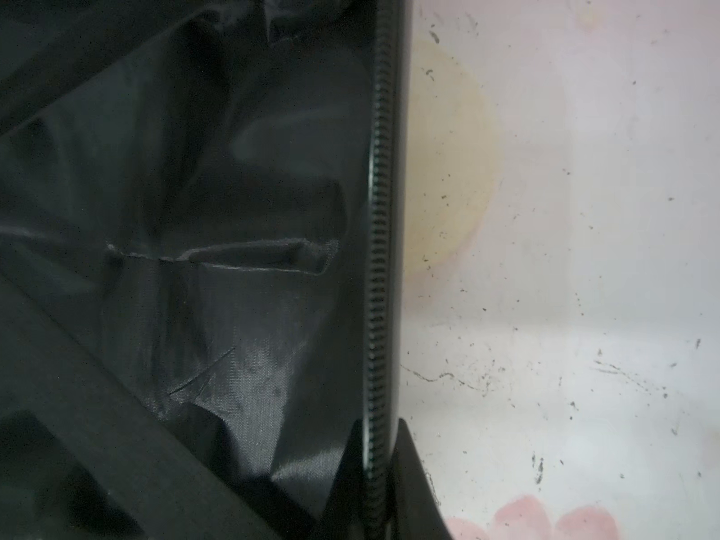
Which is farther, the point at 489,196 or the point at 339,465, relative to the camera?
the point at 489,196

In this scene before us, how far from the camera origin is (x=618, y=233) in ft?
0.544

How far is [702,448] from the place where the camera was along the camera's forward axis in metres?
0.152

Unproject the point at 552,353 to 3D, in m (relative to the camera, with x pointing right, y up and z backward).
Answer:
(0.109, -0.044, -0.167)

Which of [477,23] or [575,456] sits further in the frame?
[477,23]

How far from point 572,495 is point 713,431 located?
0.259 feet

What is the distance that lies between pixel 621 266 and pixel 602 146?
66mm

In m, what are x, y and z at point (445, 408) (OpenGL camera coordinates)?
(0.050, -0.074, -0.173)

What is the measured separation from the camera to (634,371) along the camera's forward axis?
15.9 centimetres

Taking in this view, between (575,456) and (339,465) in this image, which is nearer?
(339,465)

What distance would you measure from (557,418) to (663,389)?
2.24 inches

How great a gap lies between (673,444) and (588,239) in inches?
4.30

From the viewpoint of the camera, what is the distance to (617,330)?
0.532 feet

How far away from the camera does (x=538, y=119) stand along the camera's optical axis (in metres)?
0.177

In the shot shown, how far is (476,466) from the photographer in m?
0.169

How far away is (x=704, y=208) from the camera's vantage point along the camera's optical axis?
6.28 inches

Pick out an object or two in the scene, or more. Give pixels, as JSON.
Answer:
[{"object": "zippers", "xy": [380, 234]}, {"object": "suitcase", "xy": [178, 303]}]

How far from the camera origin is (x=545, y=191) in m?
0.173
